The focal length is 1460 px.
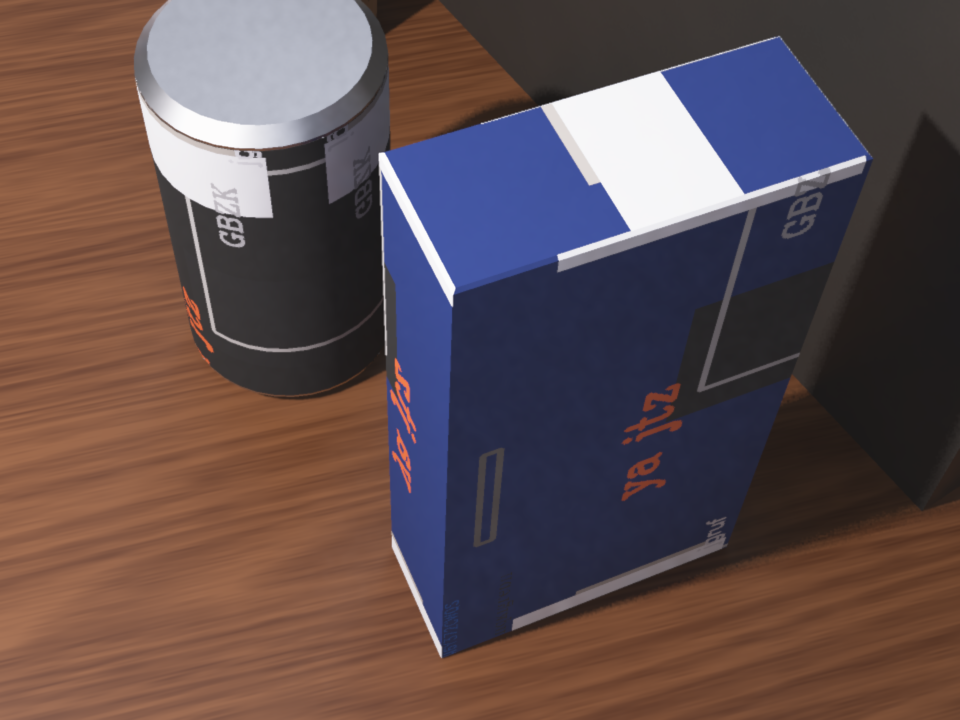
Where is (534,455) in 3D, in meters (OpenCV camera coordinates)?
(0.013, 0.022, 0.339)

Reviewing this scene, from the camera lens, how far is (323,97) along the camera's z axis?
1.212ft

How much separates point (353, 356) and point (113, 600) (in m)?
0.102

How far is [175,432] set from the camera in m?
0.454

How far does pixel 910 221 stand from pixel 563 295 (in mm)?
142

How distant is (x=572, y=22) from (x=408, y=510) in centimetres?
19.0

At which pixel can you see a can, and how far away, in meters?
[272,182], 0.375 meters

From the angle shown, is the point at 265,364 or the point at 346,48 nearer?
the point at 346,48

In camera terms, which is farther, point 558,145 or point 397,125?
point 397,125

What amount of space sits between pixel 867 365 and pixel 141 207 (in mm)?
248

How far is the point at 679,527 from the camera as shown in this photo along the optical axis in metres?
0.410

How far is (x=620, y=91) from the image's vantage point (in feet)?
0.995

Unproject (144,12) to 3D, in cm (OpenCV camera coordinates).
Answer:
(-12.8, -13.3, 55.9)

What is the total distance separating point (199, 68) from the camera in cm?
37.4

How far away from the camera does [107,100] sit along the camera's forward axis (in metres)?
0.532

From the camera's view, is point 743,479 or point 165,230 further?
point 165,230

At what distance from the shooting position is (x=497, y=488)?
13.56 inches

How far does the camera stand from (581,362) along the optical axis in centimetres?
31.3
